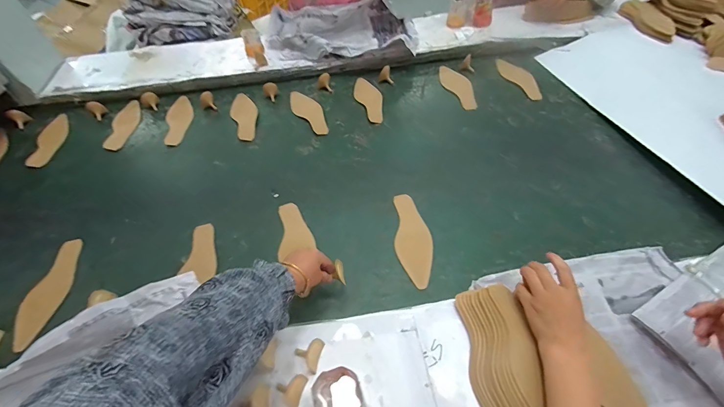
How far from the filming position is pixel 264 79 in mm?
1121

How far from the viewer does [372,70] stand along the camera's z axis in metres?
1.171

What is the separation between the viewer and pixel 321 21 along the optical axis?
1.223 meters

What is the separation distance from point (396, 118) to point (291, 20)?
611mm

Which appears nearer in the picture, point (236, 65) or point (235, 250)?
point (235, 250)

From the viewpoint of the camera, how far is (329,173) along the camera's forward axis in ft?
2.816

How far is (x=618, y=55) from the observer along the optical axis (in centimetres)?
111.5

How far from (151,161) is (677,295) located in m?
1.203

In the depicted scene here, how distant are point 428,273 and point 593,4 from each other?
1.252m

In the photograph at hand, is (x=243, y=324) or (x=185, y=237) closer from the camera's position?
(x=243, y=324)

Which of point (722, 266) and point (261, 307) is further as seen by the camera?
point (722, 266)

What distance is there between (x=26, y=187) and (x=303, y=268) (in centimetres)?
89.6

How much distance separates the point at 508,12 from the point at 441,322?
50.17 inches

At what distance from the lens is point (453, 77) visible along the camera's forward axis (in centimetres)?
110.2

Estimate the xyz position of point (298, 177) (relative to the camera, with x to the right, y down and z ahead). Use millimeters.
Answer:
(-164, -68, 854)

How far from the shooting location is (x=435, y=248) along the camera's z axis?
713 mm

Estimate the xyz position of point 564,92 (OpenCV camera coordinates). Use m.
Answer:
(0.635, -0.347, 1.034)

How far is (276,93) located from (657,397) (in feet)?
3.703

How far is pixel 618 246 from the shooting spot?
69.1 cm

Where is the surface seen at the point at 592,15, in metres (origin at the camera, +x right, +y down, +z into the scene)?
(0.846, -0.691, 1.213)

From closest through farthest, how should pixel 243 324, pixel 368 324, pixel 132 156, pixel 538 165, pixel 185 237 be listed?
pixel 243 324 < pixel 368 324 < pixel 185 237 < pixel 538 165 < pixel 132 156

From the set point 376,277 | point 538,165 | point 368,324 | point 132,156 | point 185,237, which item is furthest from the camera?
point 132,156

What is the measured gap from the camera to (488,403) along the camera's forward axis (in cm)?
48.6
